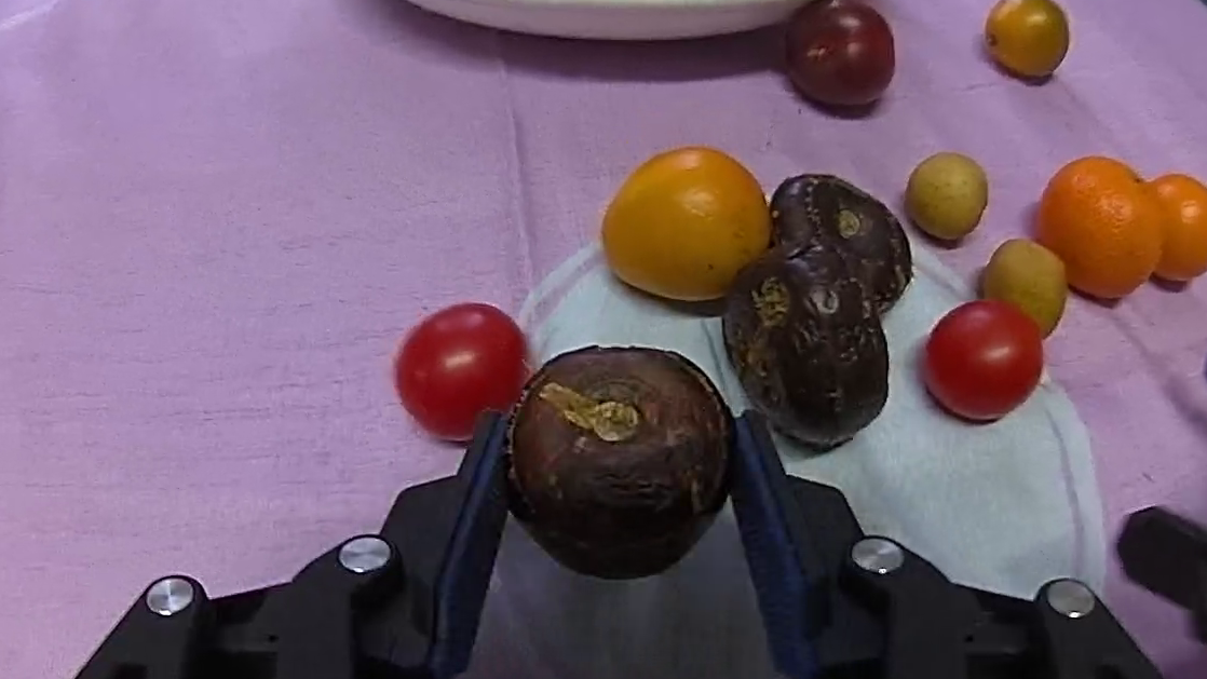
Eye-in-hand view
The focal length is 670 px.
Prompt: is the dark brown fruit at <619, 440> narrow enough for a gripper opening of 10 mm?
Options: Yes | No
Response: No

Prompt: camera-relative depth of the orange-yellow fruit at <1099, 216> versus the dark brown fruit at <619, 440>: farther or closer?
Options: closer | farther
Response: farther

Prompt: To get to the purple cloth at <121, 270>, must the orange-yellow fruit at <1099, 216> move right or left in the picture?
Options: left | right
Response: left

Prompt: Left or right: which way does the dark brown fruit at <619, 440> travel to reach the purple cloth at <121, 270> in this shot?
Options: right | left
Response: left

